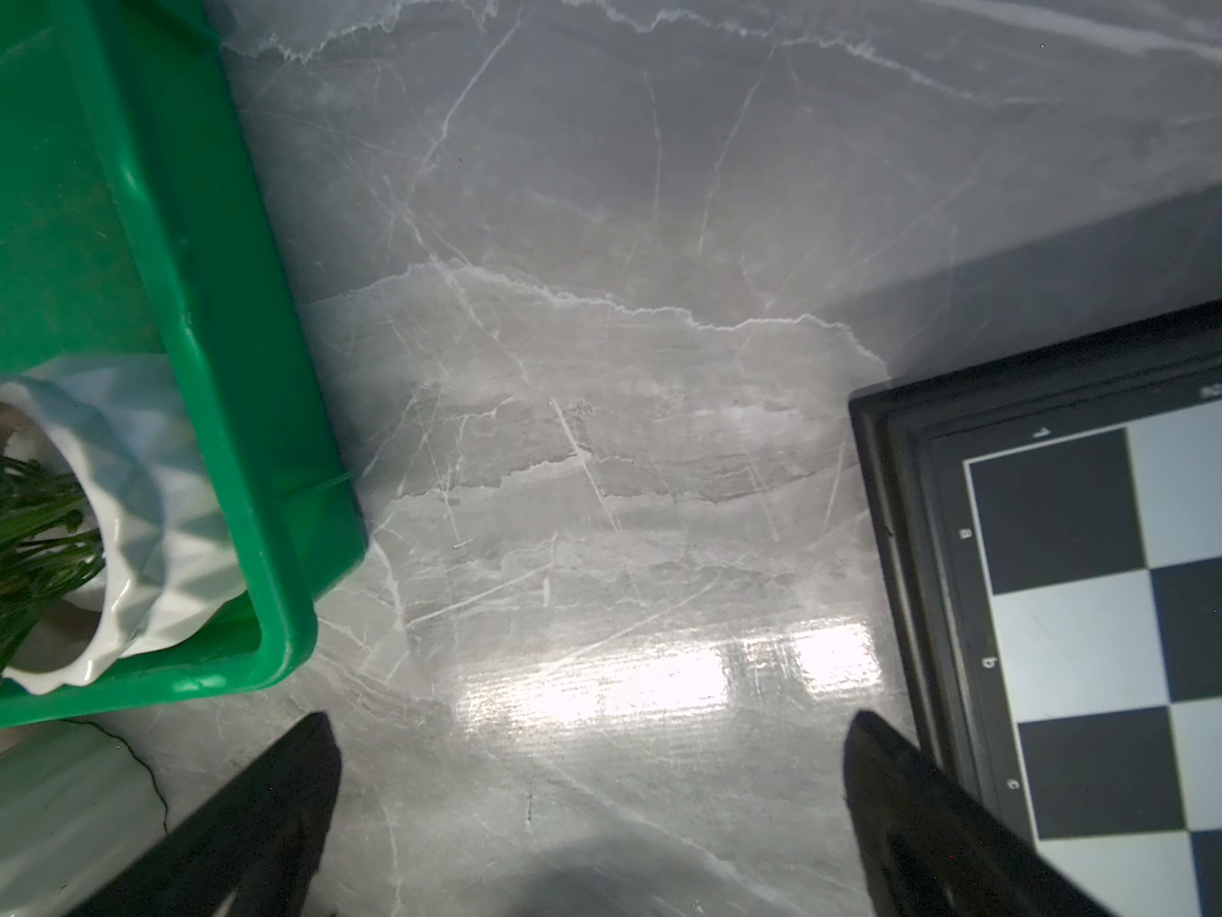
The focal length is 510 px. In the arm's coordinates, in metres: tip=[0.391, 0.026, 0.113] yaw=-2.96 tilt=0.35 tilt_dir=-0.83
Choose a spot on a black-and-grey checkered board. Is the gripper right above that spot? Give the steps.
Black-and-grey checkered board: pixel (1181, 594)
Going straight down, the gripper lands at: (645, 547)
Gap right in the image: about 0.138 m
Gap up in the image: about 0.012 m (measured in the arm's xy plane; from this camera angle, the point appears below the landing spot)
Image right, in the arm's axes = (cos(yaw), sin(yaw)) = (cos(-2.96), sin(-2.96)) = (-0.984, -0.181)
Image up, in the arm's axes = (-sin(yaw), cos(yaw)) = (0.181, -0.984)
Move = gap right * image right + gap up * image up = 0.138 * (-0.984, -0.181) + 0.012 * (0.181, -0.984) = (-0.134, -0.037) m
New position = tip + move = (0.391, 0.026) + (-0.134, -0.037) = (0.257, -0.011) m
Length of the move = sqrt((-0.134)^2 + (-0.037)^2) = 0.139 m
Lined up (within 0.02 m)? 0.139 >= 0.02, so no
